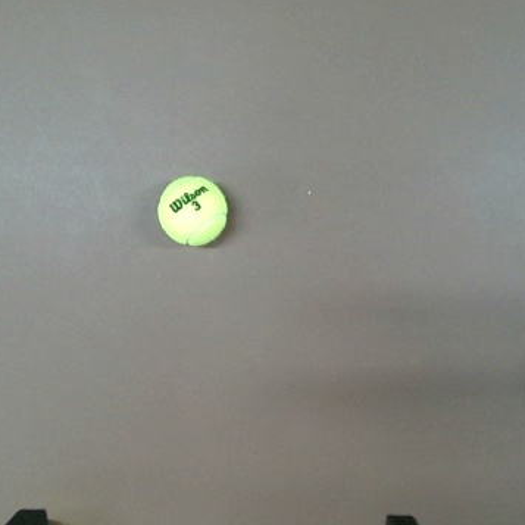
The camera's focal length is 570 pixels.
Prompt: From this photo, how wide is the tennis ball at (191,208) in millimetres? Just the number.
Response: 67

